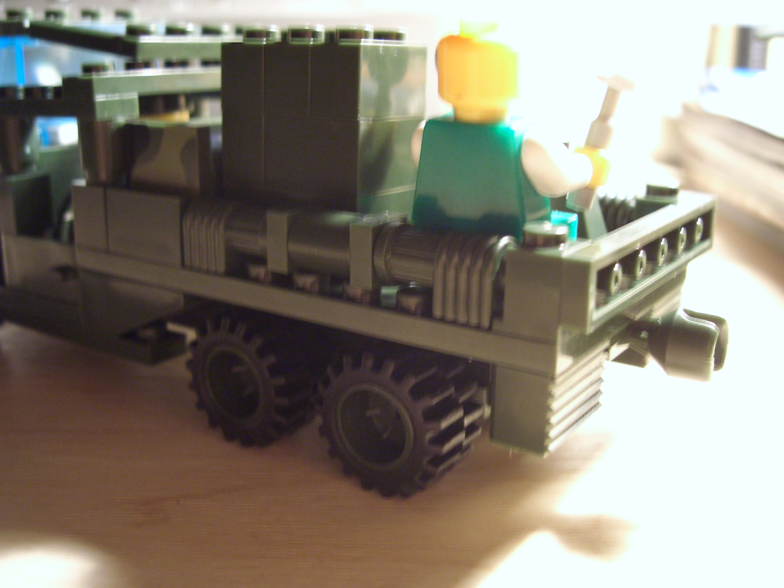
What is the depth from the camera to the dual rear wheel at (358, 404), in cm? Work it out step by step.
Edge pixels: (188, 367), (483, 421)
Real span parallel to the image plane ~ 4.2 cm
Span in pixels = sqrt((483 - 188)**2 + (421 - 367)**2) = 300 px
Focal length ~ 880 px
Depth = focal length * real span / span in pixels = 880 * 4.2 / 300 = 12.3 cm
